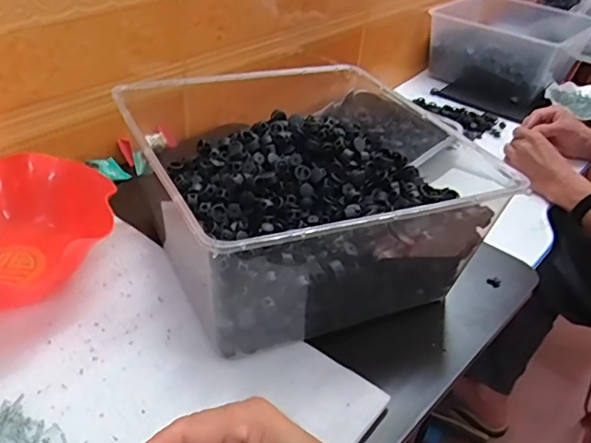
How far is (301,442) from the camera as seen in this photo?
29.3 centimetres

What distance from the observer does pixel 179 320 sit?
0.481 m

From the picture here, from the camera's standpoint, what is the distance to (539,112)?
3.494ft

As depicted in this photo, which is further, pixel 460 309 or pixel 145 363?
pixel 460 309

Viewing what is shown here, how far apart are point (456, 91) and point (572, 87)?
0.268 m

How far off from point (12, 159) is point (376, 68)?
981 millimetres

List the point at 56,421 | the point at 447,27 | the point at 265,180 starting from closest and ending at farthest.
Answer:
the point at 56,421
the point at 265,180
the point at 447,27

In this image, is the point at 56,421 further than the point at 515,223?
No

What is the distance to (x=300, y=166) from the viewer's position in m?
0.572

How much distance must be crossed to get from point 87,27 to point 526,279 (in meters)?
0.579

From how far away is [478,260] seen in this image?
60.1cm

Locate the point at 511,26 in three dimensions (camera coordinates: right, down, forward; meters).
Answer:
(0.653, -0.590, 1.679)

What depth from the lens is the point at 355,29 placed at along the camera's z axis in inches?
48.37

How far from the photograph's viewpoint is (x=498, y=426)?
4.382 ft

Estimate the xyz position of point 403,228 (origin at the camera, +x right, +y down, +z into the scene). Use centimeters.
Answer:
(9.0, 0.6, 45.3)

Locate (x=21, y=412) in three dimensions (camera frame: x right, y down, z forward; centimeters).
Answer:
(-21.2, 14.7, 39.7)

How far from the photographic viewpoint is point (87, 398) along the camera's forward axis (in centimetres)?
41.3

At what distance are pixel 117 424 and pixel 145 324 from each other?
0.101 m

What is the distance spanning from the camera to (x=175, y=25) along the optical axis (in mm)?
720

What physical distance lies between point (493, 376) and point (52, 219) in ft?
3.264

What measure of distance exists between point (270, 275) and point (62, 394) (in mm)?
192

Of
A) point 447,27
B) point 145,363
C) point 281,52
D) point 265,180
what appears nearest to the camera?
point 145,363

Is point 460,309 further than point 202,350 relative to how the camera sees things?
Yes
